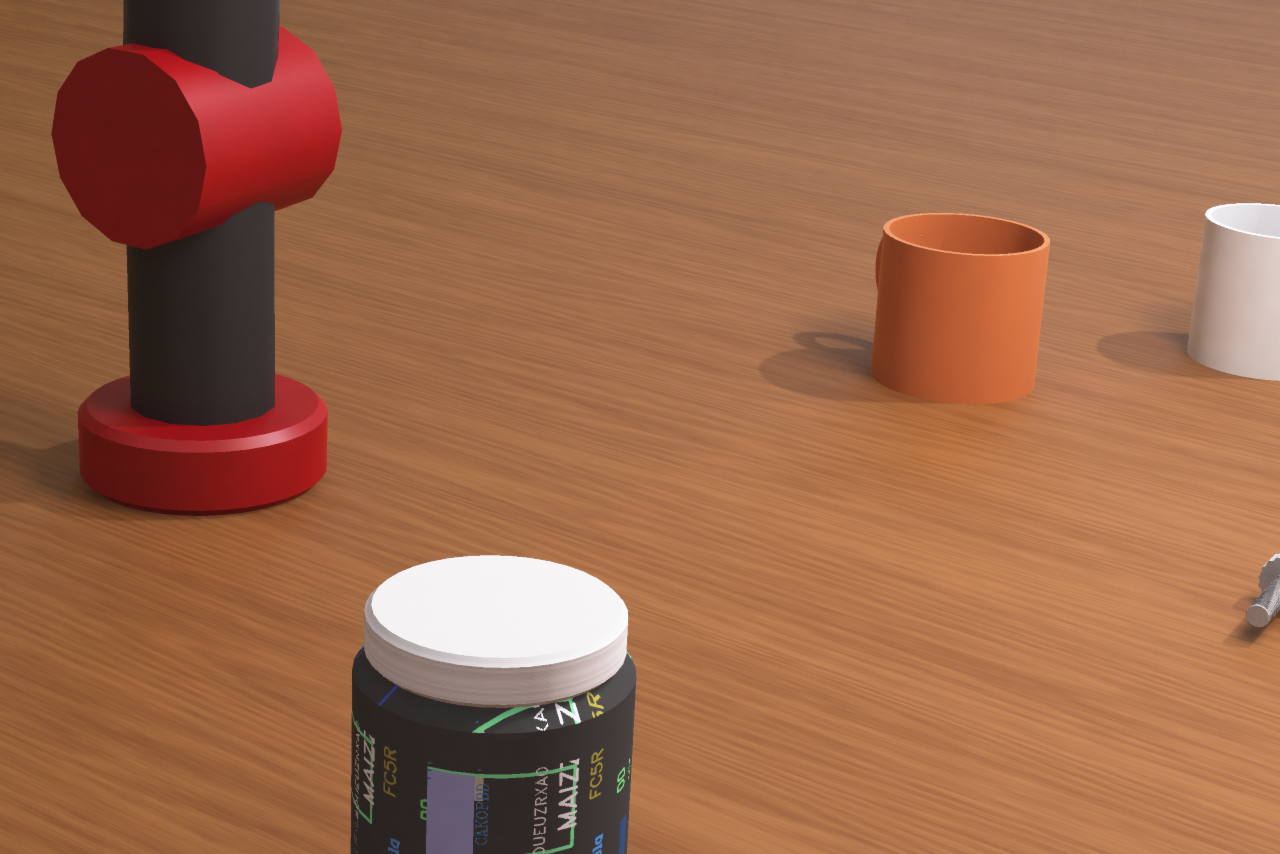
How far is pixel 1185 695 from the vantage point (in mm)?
879

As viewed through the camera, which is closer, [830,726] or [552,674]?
[552,674]

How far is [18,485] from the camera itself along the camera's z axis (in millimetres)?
1024

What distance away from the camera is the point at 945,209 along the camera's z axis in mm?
1600

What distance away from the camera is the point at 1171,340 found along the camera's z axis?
132.6cm

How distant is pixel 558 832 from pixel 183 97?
0.424 meters

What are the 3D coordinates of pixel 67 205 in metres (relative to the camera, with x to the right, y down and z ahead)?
(-0.373, -0.145, 1.491)

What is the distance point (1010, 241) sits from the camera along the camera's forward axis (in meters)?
1.244

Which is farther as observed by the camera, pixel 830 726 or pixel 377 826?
pixel 830 726

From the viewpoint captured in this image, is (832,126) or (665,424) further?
(832,126)

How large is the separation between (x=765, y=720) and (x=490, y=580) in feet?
0.689

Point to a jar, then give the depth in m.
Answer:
[492, 712], 0.618 m

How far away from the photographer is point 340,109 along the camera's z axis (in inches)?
71.42

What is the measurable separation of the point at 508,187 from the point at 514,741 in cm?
101.4

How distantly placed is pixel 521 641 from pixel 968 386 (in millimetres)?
611

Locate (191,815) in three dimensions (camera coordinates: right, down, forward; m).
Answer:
(-0.148, 0.128, 0.755)

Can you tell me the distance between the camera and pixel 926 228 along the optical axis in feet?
4.101

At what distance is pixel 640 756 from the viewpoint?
810 mm
